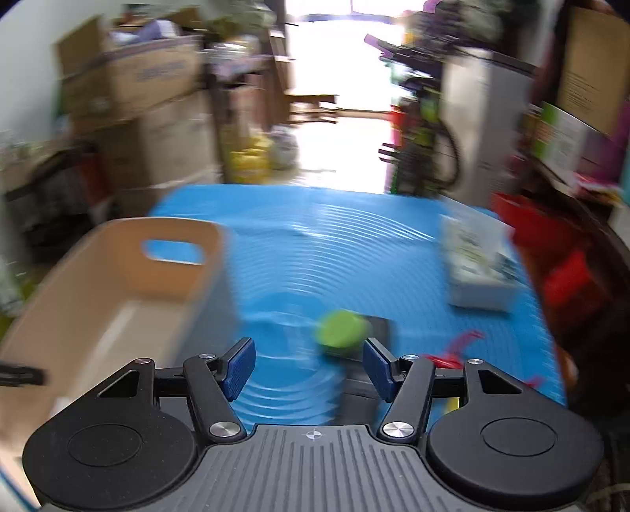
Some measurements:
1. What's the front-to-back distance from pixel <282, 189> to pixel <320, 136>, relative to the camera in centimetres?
159.9 cm
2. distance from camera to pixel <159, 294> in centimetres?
34.8 cm
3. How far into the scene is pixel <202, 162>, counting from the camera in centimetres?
105.8 cm
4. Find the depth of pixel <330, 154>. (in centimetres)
188.7 cm
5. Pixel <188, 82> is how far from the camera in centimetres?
83.9 cm
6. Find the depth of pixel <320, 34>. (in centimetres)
214.2 cm
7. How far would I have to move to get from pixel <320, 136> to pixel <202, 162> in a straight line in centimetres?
137.7 cm
